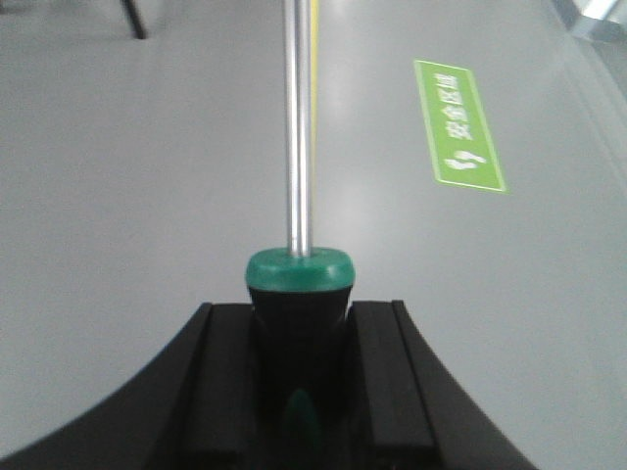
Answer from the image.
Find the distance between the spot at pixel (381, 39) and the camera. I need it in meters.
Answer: Roughly 2.219m
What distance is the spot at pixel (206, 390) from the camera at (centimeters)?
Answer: Roughly 9.7cm
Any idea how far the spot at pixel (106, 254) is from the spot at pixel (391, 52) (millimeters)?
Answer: Roughly 1512mm
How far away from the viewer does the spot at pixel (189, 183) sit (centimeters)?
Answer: Roughly 150.2cm
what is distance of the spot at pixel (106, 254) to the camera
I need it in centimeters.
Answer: Roughly 130.1cm
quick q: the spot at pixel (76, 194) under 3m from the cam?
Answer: Yes
